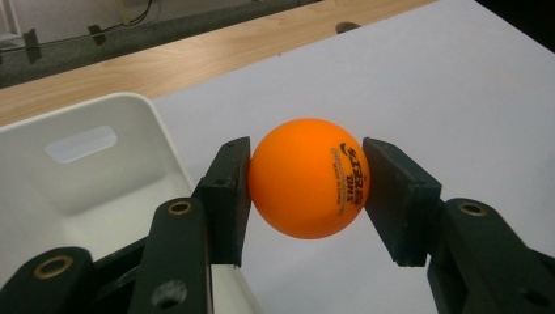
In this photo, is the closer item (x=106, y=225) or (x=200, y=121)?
(x=106, y=225)

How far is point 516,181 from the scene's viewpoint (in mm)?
304

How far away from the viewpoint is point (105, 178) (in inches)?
8.66

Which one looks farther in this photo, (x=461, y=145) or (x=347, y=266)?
(x=461, y=145)

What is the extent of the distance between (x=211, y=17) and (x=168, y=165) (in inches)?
58.60

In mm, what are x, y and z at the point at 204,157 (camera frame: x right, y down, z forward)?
(-69, 1, 276)

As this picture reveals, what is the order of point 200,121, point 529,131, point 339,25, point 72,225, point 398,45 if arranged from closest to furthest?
point 72,225 → point 200,121 → point 529,131 → point 398,45 → point 339,25

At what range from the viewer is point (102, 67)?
343 mm

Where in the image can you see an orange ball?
(309, 178)

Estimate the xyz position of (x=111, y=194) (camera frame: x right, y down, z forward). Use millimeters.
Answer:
(-136, 31, 233)

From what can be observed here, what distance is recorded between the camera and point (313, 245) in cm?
24.2

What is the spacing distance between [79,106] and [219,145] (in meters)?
0.132

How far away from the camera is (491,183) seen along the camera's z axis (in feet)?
0.980

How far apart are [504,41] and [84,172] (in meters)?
0.584

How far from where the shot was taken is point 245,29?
415mm

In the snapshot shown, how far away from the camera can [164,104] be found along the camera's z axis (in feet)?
0.999

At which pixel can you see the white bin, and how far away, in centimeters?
[79,177], 20.6 centimeters

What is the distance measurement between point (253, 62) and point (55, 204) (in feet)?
0.898

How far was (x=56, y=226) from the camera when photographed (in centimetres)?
21.5
